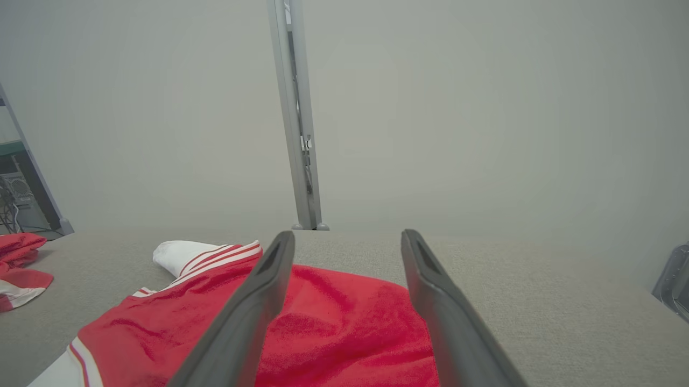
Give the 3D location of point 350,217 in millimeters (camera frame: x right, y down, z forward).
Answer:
(19, 6, 788)

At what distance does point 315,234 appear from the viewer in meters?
0.480

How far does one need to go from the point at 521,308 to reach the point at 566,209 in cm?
52.2

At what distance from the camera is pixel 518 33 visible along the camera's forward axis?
530 mm

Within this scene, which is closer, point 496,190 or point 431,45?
point 431,45

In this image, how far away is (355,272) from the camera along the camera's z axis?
1.170 ft

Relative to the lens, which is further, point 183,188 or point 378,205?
point 183,188

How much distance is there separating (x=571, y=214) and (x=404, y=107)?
0.498m

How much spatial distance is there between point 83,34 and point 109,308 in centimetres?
84.3

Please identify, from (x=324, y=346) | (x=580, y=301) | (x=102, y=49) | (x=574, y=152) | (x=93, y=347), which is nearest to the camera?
(x=324, y=346)

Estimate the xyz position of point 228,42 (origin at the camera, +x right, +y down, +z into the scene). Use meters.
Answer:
(-0.283, -0.423, 0.640)

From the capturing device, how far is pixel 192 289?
0.932 feet

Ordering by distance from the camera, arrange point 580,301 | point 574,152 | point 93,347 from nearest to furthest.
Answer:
point 93,347 < point 580,301 < point 574,152

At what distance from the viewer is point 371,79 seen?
0.626m

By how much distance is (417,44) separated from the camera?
1.897 ft

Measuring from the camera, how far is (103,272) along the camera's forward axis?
0.383 m

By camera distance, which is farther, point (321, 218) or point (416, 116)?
point (321, 218)

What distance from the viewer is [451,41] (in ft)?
1.844

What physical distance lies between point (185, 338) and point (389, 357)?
18.4cm

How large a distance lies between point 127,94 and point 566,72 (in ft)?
3.622

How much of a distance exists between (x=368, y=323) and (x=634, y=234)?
0.823 metres

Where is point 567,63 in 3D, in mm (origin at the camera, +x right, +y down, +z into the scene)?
(465, -317, 532)

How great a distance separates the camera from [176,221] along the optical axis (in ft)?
2.946
